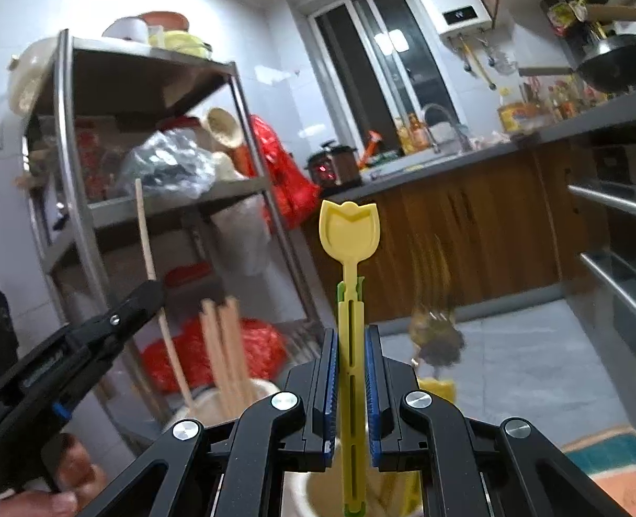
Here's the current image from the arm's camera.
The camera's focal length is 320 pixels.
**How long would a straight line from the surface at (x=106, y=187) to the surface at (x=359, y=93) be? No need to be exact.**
Measured point to point, the surface at (x=106, y=187) and the surface at (x=359, y=93) are 189 centimetres apart.

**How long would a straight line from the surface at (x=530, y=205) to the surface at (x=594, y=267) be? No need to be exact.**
Measured point to point, the surface at (x=530, y=205) and the surface at (x=594, y=267) are 65 centimetres apart.

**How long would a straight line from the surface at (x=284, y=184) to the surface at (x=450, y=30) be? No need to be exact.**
Measured point to point, the surface at (x=284, y=184) and the surface at (x=450, y=30) are 133 centimetres apart.

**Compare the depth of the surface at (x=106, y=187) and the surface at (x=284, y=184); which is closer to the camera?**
Between the surface at (x=284, y=184) and the surface at (x=106, y=187), the nearer to the camera turns out to be the surface at (x=106, y=187).

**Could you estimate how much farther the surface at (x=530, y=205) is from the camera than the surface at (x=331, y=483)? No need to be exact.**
From the viewpoint, the surface at (x=530, y=205) is farther than the surface at (x=331, y=483) by approximately 103 centimetres.

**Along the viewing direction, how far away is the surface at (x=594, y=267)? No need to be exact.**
The surface at (x=594, y=267) appears at a camera distance of 62 centimetres.

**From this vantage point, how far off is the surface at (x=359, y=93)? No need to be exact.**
Along the camera's viewing axis, the surface at (x=359, y=93) is 202 centimetres out.

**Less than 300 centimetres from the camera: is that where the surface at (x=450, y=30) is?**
yes

